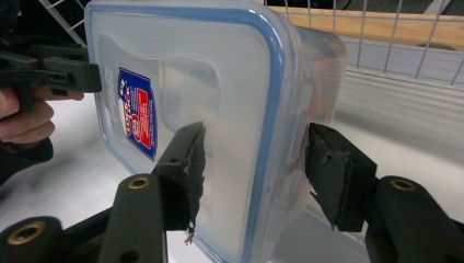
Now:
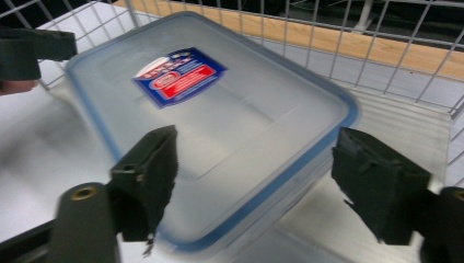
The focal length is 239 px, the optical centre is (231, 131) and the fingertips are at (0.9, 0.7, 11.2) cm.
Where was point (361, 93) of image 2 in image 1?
[422, 85]
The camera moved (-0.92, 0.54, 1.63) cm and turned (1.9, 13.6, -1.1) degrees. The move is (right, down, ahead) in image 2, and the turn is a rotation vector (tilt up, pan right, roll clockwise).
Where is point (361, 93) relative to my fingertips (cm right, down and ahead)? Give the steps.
In image 1: (422, 85)
Lens distortion: small
Without the rotation = (422, 85) rotated by (-1.9, -13.6, 1.1) degrees = (343, 102)
Shift in x = 343 − 361 = -18 px
Pixels from centre = 343 − 231 = 112 px
Depth = (focal length × move right − pixels from centre × move ahead) / shift = (239 × (-0.92) − 112 × 1.63) / (-18) = (-219.88 − 182.56) / (-18) = -402.44 / (-18) = 22.4 cm
Right of the camera = (x − centre x) × depth / focal length = (361 − 231) × 22.4 / 239 = 12.2 cm
Down from the camera = (y − centre y) × depth / focal length = (93 − 131) × 22.4 / 239 = -3.6 cm
Offset = (right, down, depth) − fingertips = (12.2, -3.6, 22.4) − (0.9, 0.7, 11.2) = (11.3, -4.3, 11.2) cm
Between the fingers? no
